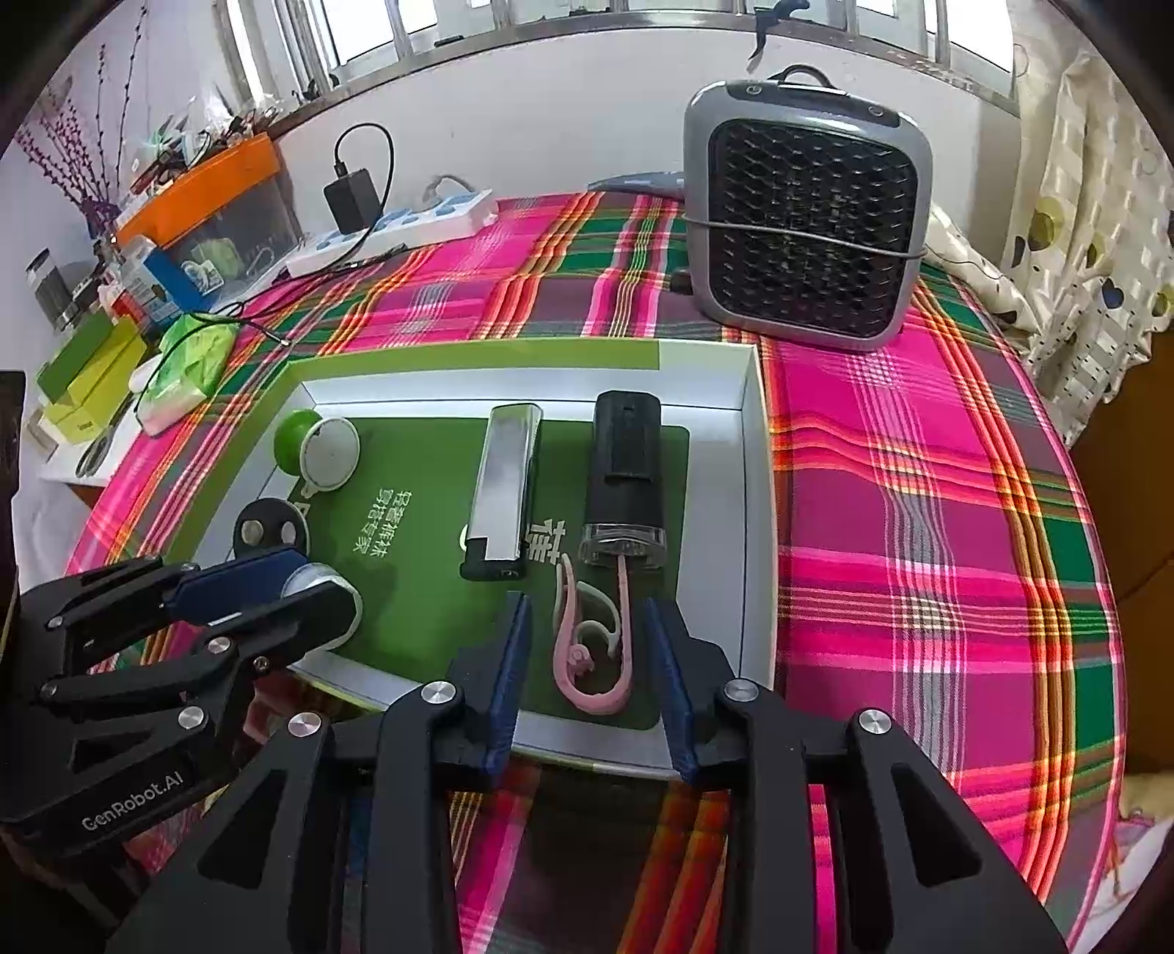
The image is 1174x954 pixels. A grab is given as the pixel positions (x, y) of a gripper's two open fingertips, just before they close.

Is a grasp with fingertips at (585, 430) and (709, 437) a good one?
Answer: No

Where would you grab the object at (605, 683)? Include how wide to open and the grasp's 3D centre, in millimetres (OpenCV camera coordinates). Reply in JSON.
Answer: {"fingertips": [[553, 536], [699, 555]], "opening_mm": 49, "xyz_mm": [13, 17, 148]}

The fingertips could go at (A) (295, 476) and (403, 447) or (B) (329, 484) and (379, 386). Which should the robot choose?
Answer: A

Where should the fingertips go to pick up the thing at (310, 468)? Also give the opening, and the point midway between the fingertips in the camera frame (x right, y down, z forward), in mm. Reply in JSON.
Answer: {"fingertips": [[294, 520], [387, 420]], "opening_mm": 65, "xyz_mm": [-111, -11, 185]}

